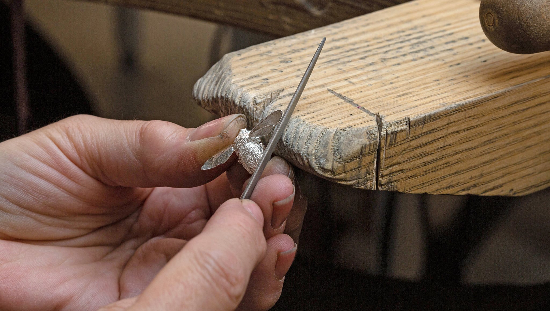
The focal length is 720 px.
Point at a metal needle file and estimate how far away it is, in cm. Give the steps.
Pixel: (281, 125)
Edges: (245, 198), (325, 38)
Apparent span = √((325 − 245)² + (198 − 38)²) = 179 px
Real span ≈ 6.2 cm
Distance = focal length × real span ÷ apparent span = 720 × 6.2 ÷ 179 = 24.9 cm
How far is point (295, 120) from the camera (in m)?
0.251
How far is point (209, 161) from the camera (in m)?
0.264
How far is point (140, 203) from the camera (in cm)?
34.3
